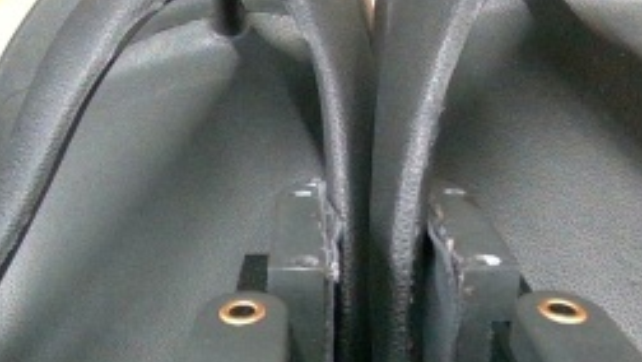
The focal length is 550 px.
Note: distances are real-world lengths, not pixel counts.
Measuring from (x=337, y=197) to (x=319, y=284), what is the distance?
28 mm

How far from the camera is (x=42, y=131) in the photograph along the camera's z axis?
122 mm

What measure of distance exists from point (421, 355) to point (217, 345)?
4.1cm

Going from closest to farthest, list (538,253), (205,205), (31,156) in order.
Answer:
(31,156), (538,253), (205,205)

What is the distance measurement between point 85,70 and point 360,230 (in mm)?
73

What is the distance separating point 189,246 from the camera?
0.169 metres

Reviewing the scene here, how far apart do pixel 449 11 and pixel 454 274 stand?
53 mm

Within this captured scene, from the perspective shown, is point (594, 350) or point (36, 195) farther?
point (36, 195)

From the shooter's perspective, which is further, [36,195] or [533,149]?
[533,149]

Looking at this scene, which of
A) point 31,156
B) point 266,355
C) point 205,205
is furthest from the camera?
point 205,205

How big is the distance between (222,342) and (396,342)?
35 mm

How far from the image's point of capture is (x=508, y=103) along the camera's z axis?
0.581ft

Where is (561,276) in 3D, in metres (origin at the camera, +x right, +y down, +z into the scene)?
(0.065, 0.026, 0.147)

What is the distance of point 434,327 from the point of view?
0.088 m

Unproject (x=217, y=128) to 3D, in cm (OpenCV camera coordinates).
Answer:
(-3.5, -1.7, 18.7)

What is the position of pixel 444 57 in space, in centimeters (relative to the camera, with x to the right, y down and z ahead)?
(2.2, -2.2, 10.1)

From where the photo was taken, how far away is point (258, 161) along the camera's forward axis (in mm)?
177

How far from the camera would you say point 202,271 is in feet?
0.533

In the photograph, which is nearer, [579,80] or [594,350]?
[594,350]

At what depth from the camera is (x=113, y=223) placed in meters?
0.177

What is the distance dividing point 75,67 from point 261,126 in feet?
0.223

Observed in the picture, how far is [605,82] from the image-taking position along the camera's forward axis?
179 mm

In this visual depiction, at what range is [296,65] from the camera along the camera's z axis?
0.614 ft
